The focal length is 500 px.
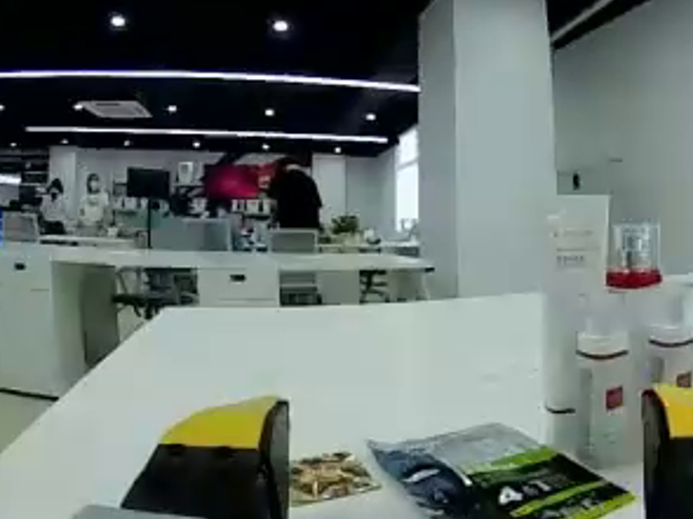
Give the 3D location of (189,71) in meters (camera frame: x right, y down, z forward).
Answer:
(-1.683, -1.814, 4.656)

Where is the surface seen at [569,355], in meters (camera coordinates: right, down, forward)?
(0.140, 0.067, 0.296)

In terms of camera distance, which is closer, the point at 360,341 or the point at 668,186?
the point at 360,341

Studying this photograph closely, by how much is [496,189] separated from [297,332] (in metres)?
2.25

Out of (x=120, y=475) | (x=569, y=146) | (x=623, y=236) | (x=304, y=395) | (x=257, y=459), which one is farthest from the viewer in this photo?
(x=569, y=146)

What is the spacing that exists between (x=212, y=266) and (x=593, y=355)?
221.1 centimetres

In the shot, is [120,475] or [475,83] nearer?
[120,475]

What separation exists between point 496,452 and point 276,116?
224.35 inches

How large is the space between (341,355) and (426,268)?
2044 mm

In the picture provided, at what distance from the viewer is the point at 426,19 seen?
10.411ft

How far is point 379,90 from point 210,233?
2.35m

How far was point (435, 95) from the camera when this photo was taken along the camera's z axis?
9.866 ft

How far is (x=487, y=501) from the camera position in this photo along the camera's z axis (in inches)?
9.84

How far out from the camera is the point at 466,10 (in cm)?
272.2

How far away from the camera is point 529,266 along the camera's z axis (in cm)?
280.9

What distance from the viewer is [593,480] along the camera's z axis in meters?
0.26

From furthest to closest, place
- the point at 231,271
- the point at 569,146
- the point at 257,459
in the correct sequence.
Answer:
the point at 569,146, the point at 231,271, the point at 257,459

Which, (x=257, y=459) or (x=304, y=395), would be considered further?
(x=304, y=395)

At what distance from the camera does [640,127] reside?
2.77 metres

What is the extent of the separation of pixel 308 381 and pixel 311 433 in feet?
0.48

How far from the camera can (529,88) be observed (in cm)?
277.0

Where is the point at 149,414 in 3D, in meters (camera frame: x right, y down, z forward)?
(-0.177, 0.139, 0.400)

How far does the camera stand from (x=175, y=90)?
5.26 metres
